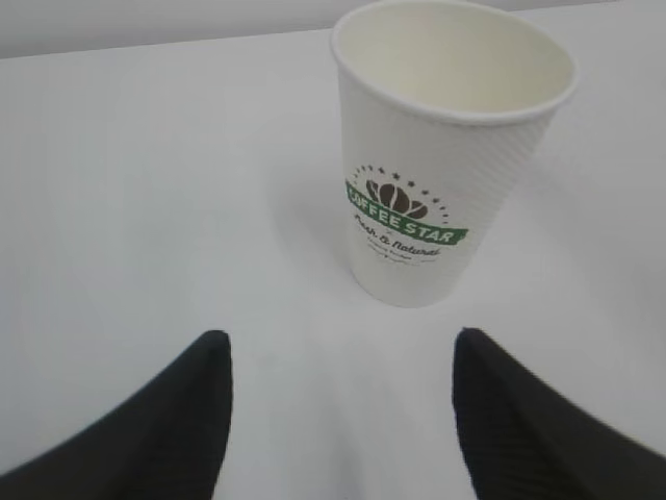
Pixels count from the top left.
Which is closest to the camera between the surface at 135,44 and the paper cup near 442,157?
Answer:
The paper cup near 442,157.
depth of the surface at 396,327
Answer:
9.4 inches.
What is the Euclidean distance between the surface at 44,473 and the paper cup near 442,157?
Answer:
5.4 inches.
What's the straight distance from the surface at 3,344 over to the surface at 463,244?
Answer:
7.8 inches.
Does the camera see the surface at 93,52 at a greater distance than the surface at 586,453?
Answer:
Yes.
Could you estimate how far the surface at 44,473 is from the camera?
Answer:
2.6 inches.
